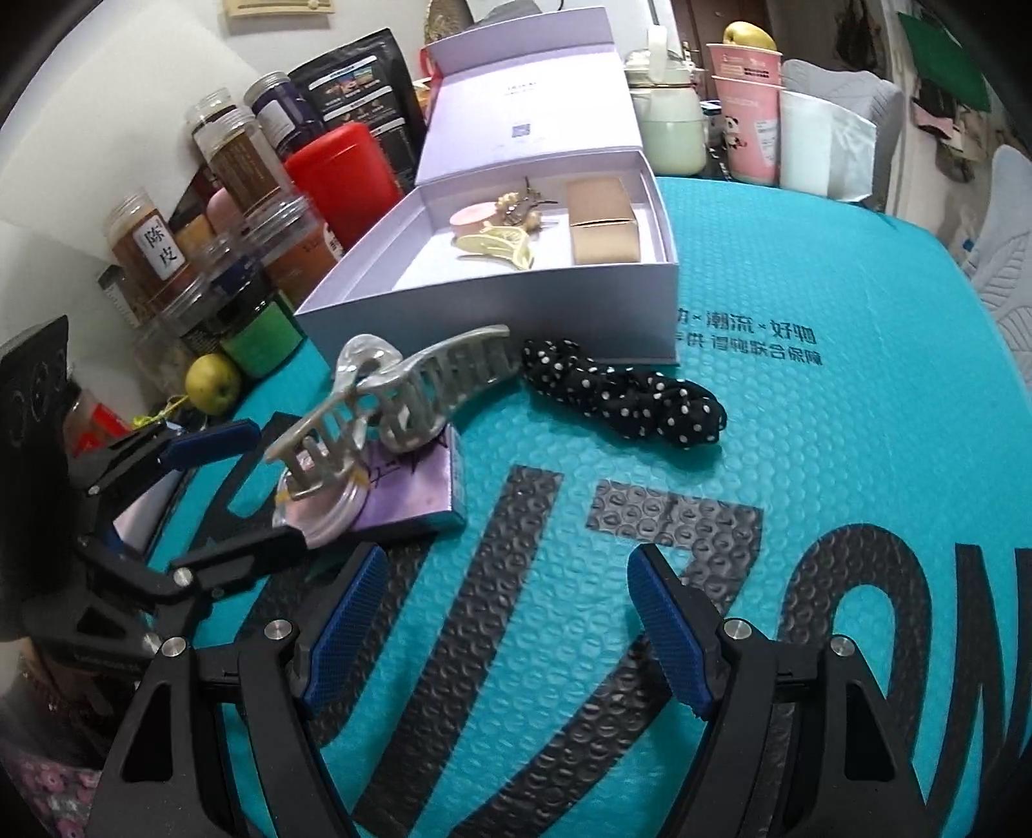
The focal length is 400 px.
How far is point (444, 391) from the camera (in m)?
0.18
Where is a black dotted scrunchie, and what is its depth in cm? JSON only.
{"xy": [639, 403], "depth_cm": 15.3}
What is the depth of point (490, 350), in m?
0.19
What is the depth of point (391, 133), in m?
0.35
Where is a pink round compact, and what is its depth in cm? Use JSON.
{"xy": [471, 219], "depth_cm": 31.2}
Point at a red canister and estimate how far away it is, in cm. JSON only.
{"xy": [342, 170], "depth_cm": 28.7}
